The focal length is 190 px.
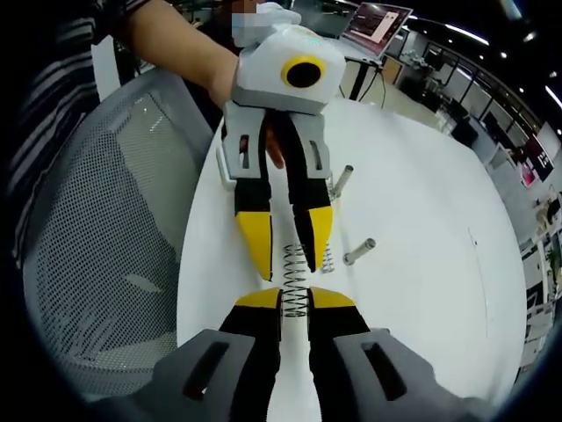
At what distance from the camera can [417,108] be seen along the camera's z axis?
292.9 cm

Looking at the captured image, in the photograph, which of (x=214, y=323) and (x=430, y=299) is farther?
(x=430, y=299)

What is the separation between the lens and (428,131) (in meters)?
0.518

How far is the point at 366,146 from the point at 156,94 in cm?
41.0

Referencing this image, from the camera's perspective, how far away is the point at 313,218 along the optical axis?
5.20 inches

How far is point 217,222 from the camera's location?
0.744ft

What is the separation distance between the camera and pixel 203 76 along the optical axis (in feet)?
0.481

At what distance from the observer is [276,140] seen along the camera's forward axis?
16.5 centimetres

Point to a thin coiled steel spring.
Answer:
(296, 280)

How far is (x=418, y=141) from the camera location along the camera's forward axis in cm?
44.3

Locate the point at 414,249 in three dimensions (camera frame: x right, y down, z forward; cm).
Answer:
(20.2, 6.4, 24.3)

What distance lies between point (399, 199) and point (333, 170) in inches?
5.36

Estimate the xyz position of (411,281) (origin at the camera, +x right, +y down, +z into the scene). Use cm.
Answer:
(18.1, 10.6, 21.3)

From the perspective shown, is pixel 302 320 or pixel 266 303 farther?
pixel 302 320

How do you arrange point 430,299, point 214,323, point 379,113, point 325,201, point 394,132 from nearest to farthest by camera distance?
point 325,201, point 214,323, point 430,299, point 394,132, point 379,113

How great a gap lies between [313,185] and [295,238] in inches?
4.28

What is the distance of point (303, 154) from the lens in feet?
0.450

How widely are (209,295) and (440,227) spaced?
406 mm
